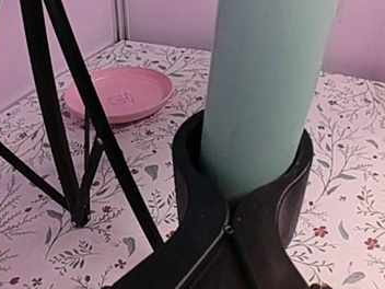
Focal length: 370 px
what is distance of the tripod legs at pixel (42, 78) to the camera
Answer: That's 30.9 cm.
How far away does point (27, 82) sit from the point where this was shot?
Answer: Somewhere near 72.4 cm.
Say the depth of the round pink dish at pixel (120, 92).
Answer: The camera is 69.2 cm from the round pink dish at pixel (120, 92).
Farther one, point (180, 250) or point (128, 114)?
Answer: Point (128, 114) is the farther one.
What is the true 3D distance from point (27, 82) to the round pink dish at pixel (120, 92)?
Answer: 21.5 cm
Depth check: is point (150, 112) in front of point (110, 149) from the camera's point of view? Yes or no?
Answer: no
